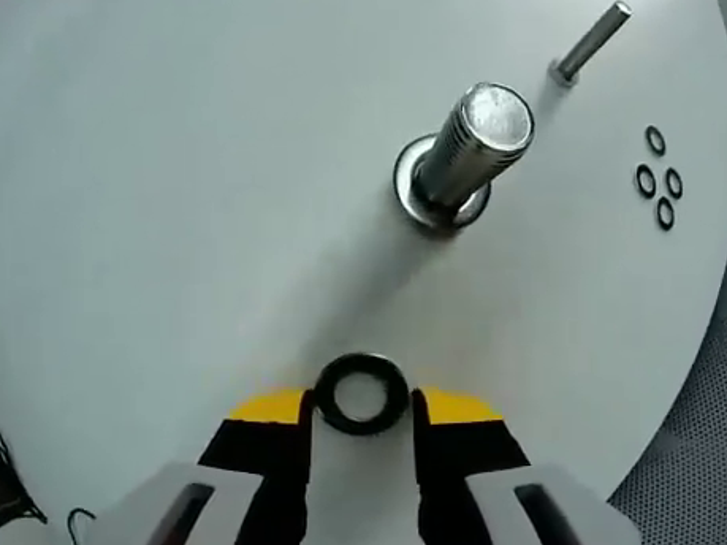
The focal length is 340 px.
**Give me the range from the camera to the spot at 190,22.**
It's 13.1 cm away.

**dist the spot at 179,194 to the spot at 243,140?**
Around 3.7 cm.

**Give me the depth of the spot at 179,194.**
It's 13.0 cm away.

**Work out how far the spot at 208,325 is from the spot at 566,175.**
About 17.3 cm.

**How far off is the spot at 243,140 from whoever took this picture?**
The depth is 13.1 cm.

